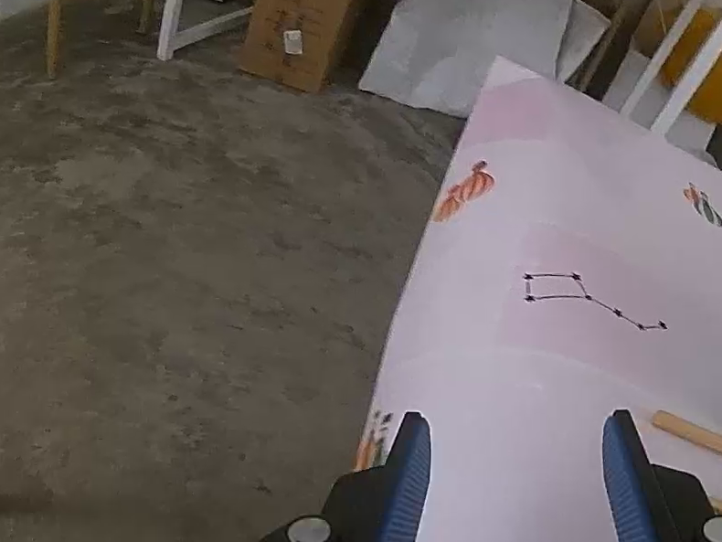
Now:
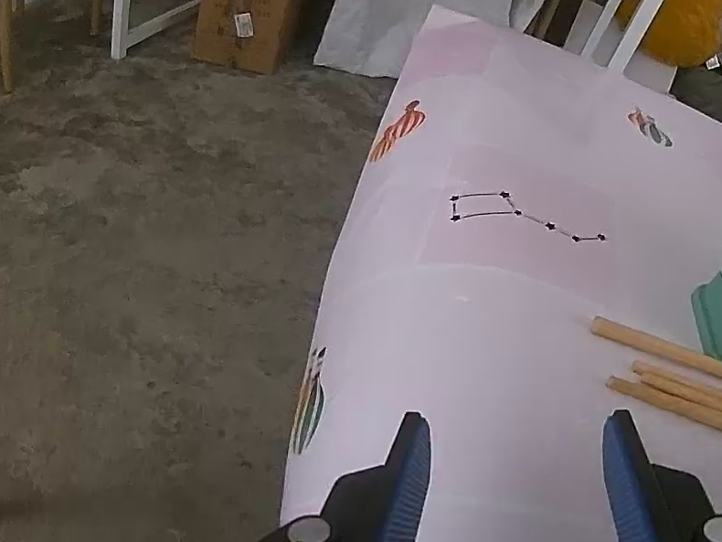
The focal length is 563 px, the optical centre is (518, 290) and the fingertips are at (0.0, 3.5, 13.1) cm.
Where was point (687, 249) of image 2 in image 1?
out of view
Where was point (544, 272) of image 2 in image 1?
[611, 362]
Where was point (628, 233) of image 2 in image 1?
[686, 322]
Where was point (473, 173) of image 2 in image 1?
[546, 251]
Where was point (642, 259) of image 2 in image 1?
[698, 350]
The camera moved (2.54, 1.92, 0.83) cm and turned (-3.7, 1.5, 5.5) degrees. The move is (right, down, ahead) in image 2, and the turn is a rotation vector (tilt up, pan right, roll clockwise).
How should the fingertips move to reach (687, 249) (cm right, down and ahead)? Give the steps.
In image 1: out of view, so can't triangulate
Depth ≈ 30.5 cm
Right of the camera ≈ 9.5 cm
Down from the camera ≈ -2.3 cm
Offset = (right, down, depth) − fingertips = (9.5, -2.3, 30.5) − (0.0, 3.5, 13.1) = (9.5, -5.8, 17.4) cm
Would the fingertips close on that exact spot? no
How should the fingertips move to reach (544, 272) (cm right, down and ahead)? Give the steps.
In image 1: (611, 362)
Lens distortion: small
Without the rotation = (611, 362) rotated by (3.7, -1.5, -5.5) degrees = (600, 317)
Disparity in x = 600 − 544 = 56 px
Pixels from centre = 600 − 518 = 82 px
Depth = (focal length × move right − pixels from centre × move ahead) / disparity = (563 × 2.54 − 82 × 0.83) / 56 = (1430.02 − 68.06) / 56 = 1361.96 / 56 = 24.3 cm
Right of the camera = (x − centre x) × depth / focal length = (544 − 518) × 24.3 / 563 = 1.1 cm
Down from the camera = (y − centre y) × depth / focal length = (272 − 290) × 24.3 / 563 = -0.8 cm
Offset = (right, down, depth) − fingertips = (1.1, -0.8, 24.3) − (0.0, 3.5, 13.1) = (1.1, -4.3, 11.2) cm
Would the fingertips close on that exact spot? no
